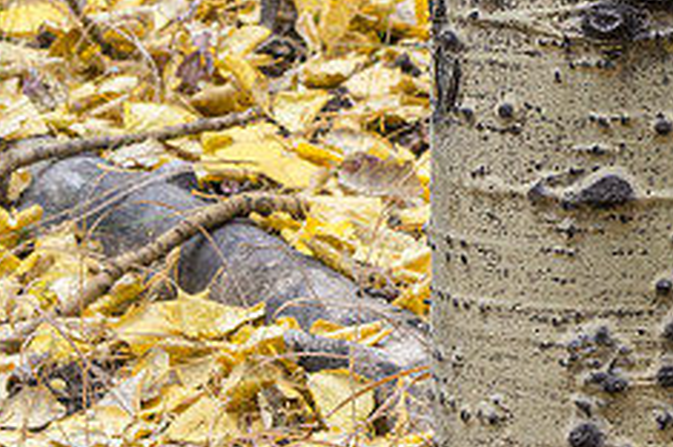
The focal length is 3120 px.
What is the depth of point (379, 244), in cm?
199.1
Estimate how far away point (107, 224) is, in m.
2.017
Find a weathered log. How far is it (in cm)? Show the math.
Pixel: (224, 259)
Edges: (38, 170), (425, 356)
Size in the image = √((425 − 38)² + (356 − 170)²) = 429 px
Physical size ≈ 26.9 cm
Distance from the camera = focal length × physical size / size in the image = 3120 × 26.9 / 429 = 195.6 cm
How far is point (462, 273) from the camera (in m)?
1.345
